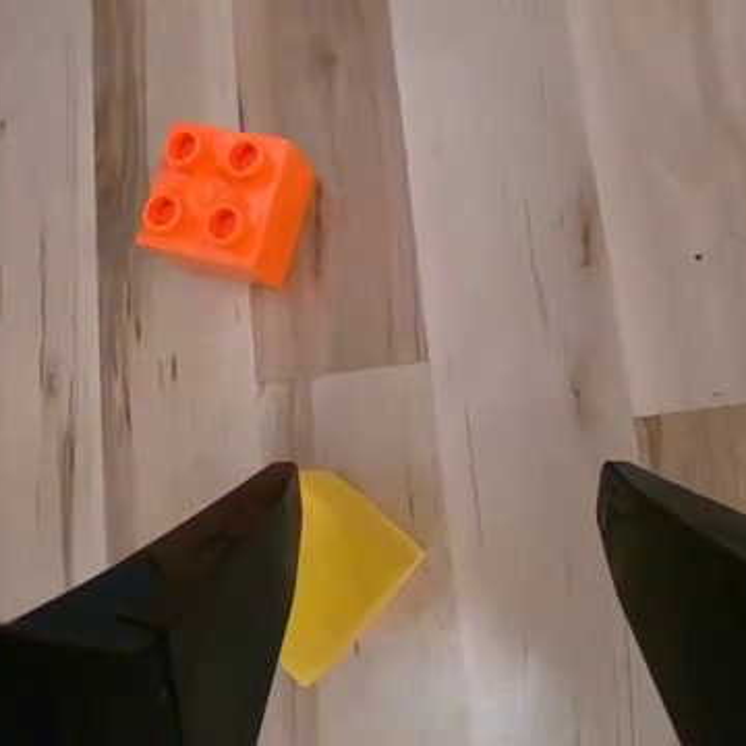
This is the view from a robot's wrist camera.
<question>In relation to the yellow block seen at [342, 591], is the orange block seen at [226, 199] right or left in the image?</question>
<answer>Left.</answer>
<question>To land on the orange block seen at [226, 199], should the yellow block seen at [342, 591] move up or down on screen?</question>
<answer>Up.</answer>
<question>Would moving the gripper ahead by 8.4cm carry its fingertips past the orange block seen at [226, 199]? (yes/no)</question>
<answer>Yes.</answer>
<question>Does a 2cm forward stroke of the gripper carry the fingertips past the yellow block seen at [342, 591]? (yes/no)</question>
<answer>Yes.</answer>
